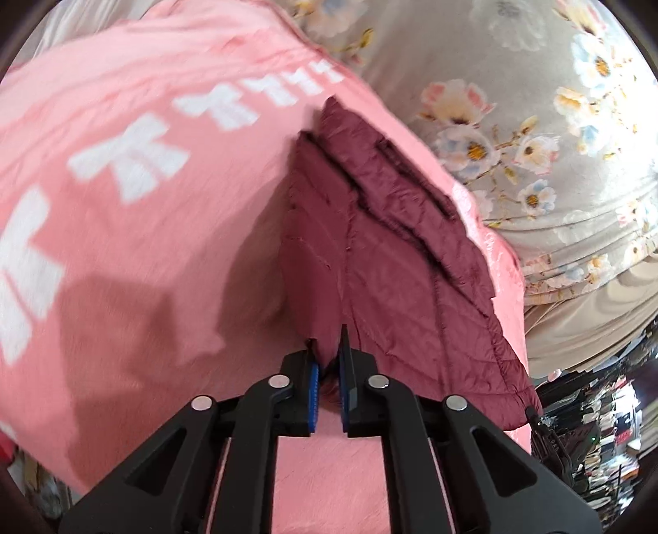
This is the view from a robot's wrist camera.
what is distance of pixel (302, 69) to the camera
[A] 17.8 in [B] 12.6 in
[A] 17.8 in
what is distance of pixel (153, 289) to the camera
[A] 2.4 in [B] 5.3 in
[B] 5.3 in
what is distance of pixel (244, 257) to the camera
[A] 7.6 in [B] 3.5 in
[A] 7.6 in
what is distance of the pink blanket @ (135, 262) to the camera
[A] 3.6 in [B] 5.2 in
[B] 5.2 in
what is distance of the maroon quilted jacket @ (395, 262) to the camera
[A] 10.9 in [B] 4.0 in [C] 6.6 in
[A] 10.9 in
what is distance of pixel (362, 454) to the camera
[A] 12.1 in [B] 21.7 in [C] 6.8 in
[C] 6.8 in
